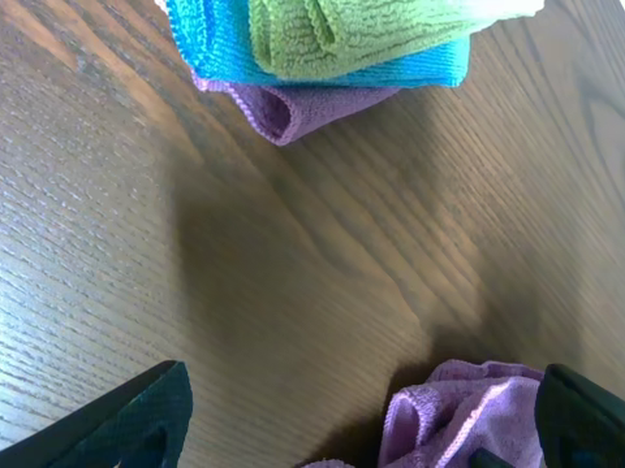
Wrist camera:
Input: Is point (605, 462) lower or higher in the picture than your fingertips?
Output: lower
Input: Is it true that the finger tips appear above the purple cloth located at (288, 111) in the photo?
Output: no
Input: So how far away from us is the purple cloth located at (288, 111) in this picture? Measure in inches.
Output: 8
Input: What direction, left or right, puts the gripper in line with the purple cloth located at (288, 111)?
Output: left
